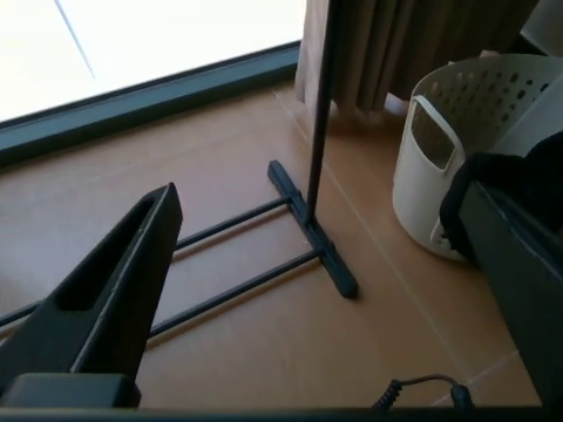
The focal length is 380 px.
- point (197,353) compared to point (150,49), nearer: Point (197,353).
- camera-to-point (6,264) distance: 33.2 inches.
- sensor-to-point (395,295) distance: 32.9 inches.
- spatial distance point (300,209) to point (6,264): 25.7 inches.
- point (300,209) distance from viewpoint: 36.1 inches.
